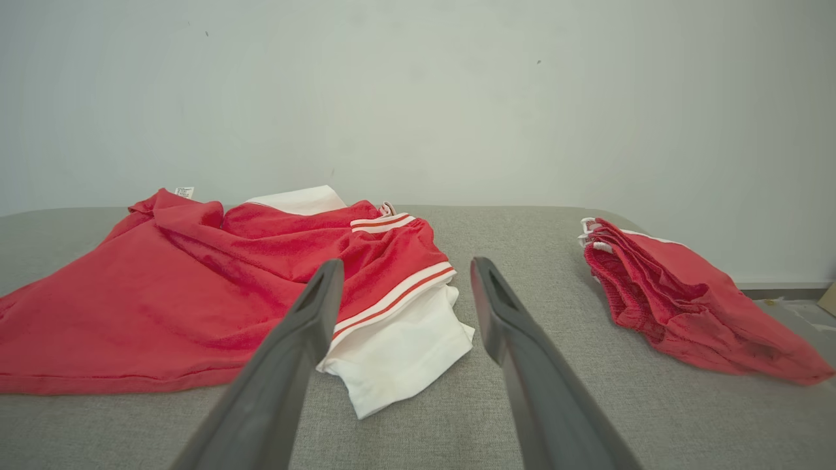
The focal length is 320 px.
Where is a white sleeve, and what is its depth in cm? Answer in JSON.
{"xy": [396, 353], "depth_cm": 22.5}
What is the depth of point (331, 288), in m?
0.099
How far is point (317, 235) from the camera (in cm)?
32.7
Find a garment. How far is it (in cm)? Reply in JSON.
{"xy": [677, 301], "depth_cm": 23.1}
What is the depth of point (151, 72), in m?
0.556
